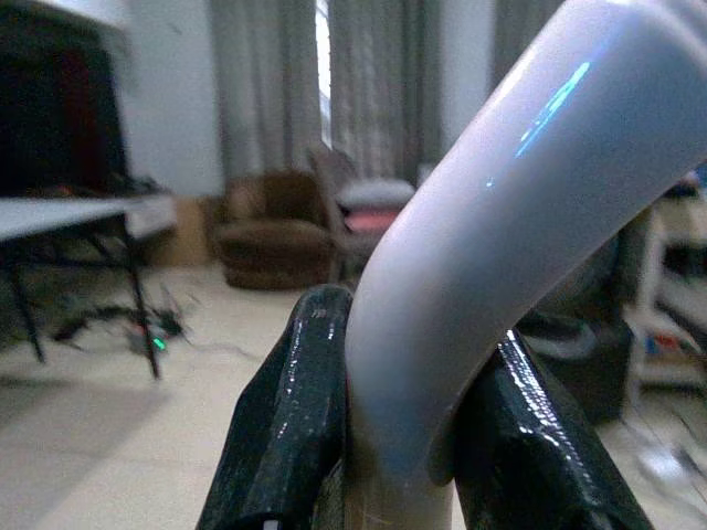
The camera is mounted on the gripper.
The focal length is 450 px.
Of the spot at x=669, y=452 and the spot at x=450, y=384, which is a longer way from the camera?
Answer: The spot at x=669, y=452 is further away.
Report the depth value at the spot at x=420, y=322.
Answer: It's about 60 mm away.
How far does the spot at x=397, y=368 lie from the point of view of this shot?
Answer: Approximately 62 mm.
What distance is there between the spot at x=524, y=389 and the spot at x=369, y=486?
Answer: 30 mm or so.
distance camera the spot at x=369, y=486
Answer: Maybe 71 mm.
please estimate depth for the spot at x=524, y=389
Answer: Depth: 60 mm.
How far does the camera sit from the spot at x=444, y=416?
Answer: Maybe 65 mm.
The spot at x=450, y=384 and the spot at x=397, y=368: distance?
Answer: Estimated: 8 mm.
